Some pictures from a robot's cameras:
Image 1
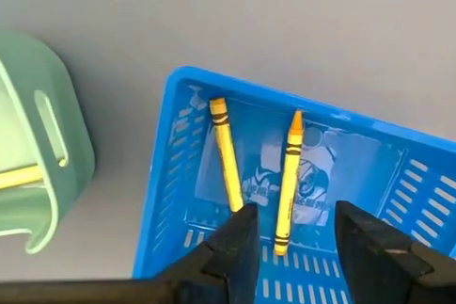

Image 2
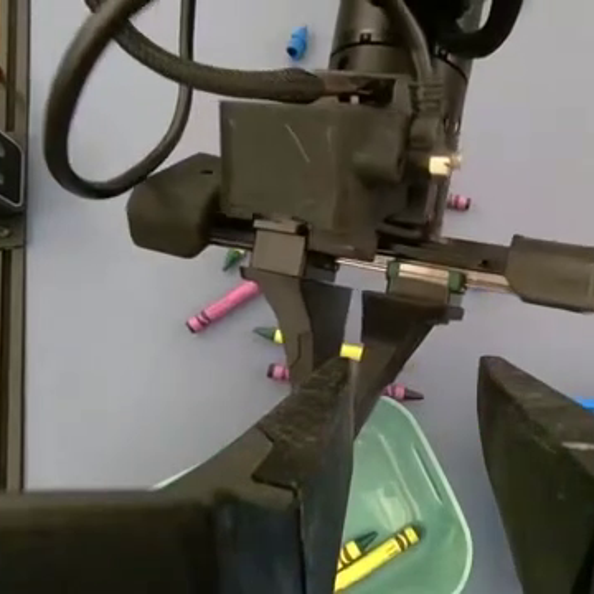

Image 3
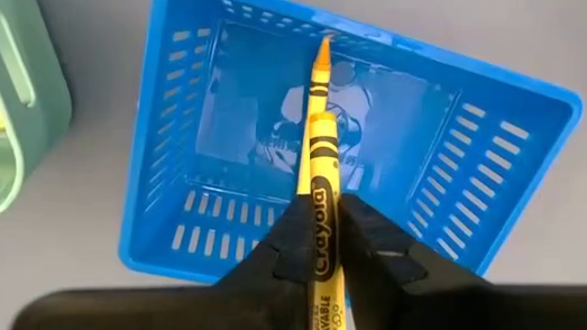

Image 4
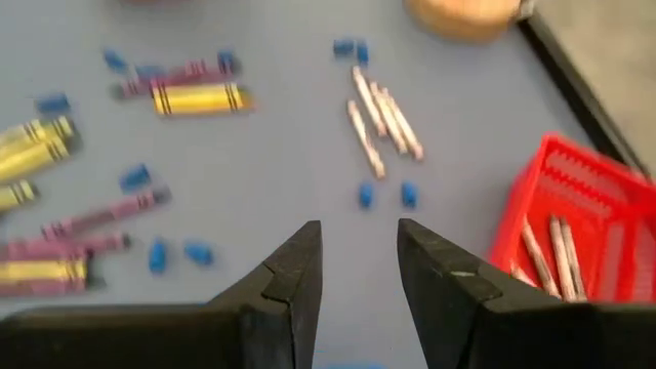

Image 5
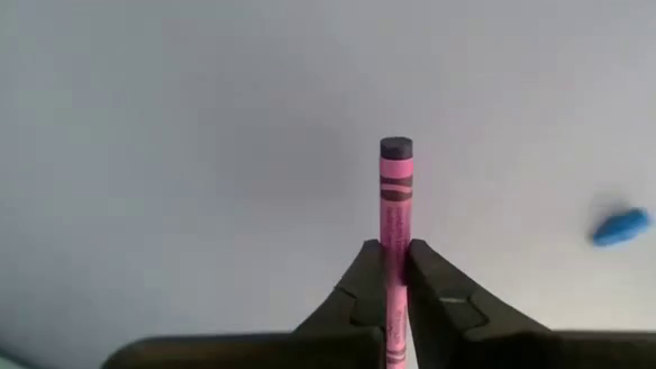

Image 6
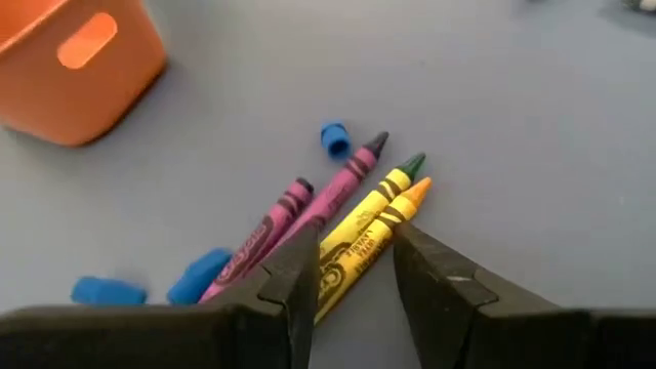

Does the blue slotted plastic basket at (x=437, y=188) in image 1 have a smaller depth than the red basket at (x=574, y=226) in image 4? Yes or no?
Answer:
Yes.
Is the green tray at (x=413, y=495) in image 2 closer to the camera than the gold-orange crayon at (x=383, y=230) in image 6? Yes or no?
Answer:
No.
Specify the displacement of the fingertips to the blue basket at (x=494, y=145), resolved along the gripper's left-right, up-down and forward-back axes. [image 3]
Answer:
Right by 8 cm, up by 0 cm and forward by 5 cm.
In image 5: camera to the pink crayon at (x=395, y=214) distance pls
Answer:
10 cm.
